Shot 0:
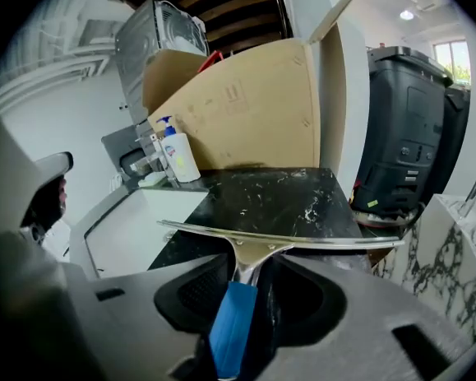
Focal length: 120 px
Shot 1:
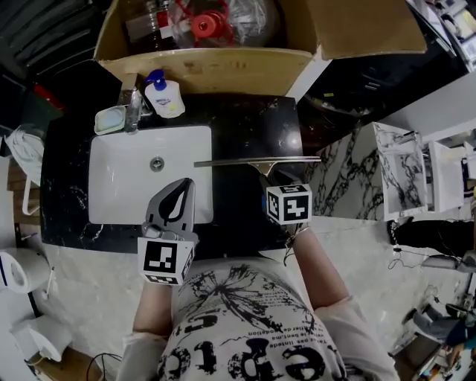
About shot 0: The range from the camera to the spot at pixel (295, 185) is 0.24 meters.
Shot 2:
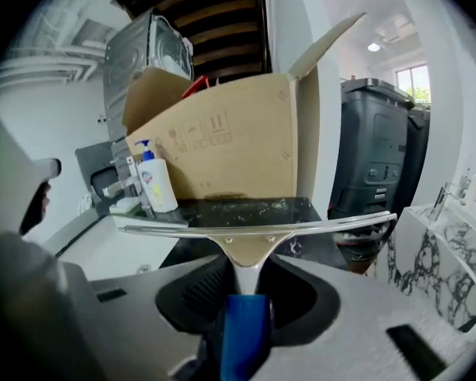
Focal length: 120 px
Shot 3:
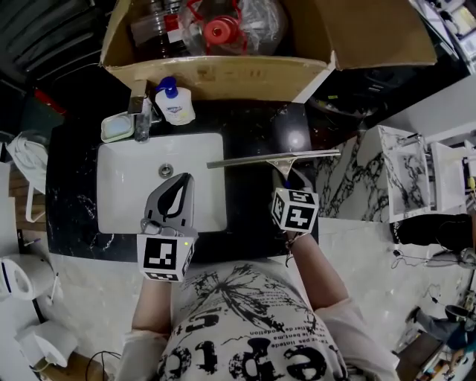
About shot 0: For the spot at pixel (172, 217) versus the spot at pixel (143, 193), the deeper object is the spot at pixel (143, 193).
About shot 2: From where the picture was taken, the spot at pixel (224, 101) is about 0.22 meters away.
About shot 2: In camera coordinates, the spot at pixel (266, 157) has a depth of 0.27 meters.
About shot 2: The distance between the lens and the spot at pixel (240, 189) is 0.34 meters.
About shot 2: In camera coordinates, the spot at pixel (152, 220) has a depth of 0.31 meters.
